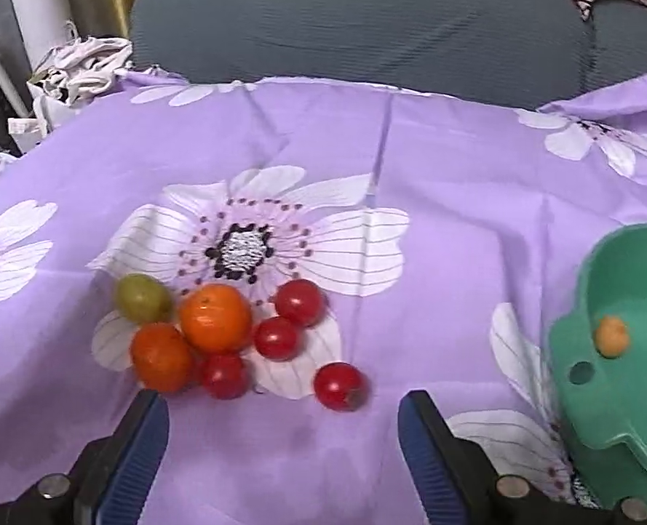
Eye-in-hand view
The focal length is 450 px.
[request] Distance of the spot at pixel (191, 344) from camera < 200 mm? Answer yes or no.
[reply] no
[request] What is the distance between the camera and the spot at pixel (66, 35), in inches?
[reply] roughly 39 in
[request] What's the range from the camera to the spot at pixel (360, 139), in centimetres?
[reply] roughly 46 cm
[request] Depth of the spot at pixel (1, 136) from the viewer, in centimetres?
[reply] roughly 118 cm
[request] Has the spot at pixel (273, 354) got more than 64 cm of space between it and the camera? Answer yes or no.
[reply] no
